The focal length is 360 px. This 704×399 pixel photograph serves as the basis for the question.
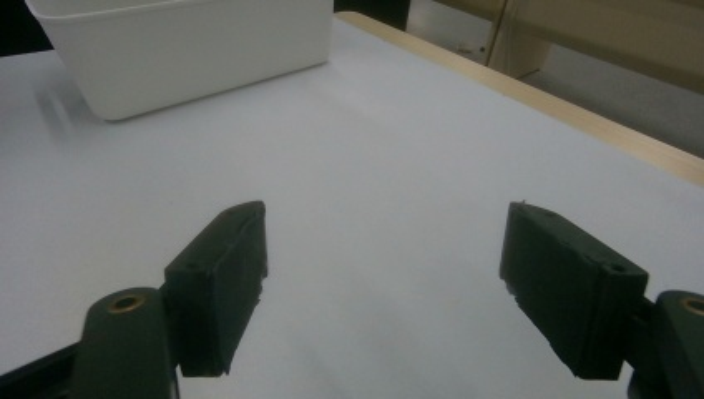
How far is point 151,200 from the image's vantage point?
0.264 meters

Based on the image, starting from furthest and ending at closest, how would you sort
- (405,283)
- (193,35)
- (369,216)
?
1. (193,35)
2. (369,216)
3. (405,283)

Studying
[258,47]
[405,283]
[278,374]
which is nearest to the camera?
[278,374]

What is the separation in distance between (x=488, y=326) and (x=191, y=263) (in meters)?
0.182

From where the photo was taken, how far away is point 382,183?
28.8 cm

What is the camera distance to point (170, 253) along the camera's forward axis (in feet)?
0.757

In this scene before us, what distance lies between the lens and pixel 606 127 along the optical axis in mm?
403

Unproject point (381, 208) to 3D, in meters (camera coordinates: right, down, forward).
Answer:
(0.022, 0.007, 0.268)

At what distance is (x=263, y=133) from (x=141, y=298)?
279 millimetres

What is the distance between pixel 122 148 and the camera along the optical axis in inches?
12.05

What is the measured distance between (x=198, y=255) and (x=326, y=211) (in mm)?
193

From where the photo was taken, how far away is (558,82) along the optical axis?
6.608 feet

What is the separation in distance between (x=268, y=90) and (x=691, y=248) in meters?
0.385

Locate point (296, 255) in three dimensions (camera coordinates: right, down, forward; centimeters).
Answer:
(-3.5, 3.6, 23.4)

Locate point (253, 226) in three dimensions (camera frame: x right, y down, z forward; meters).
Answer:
(-0.024, 0.007, 0.087)

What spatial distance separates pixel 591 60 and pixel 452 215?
8.494ft

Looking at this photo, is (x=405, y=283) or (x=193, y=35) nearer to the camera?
(x=405, y=283)

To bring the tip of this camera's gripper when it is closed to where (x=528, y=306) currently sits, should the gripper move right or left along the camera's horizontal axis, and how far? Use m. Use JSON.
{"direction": "right", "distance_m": 0.035}

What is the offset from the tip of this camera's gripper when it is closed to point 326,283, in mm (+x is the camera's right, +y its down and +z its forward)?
(-24, 45, 108)

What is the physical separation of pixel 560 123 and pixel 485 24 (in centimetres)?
250.0

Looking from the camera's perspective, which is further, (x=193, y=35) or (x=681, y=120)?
(x=681, y=120)

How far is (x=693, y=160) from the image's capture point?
36.1 cm

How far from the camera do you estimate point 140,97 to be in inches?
13.04

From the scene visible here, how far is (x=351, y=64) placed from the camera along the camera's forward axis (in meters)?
0.449

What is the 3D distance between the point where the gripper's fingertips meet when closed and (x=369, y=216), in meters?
0.150

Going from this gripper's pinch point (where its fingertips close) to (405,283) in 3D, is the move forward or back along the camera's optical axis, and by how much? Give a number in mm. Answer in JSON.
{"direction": "forward", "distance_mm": 110}
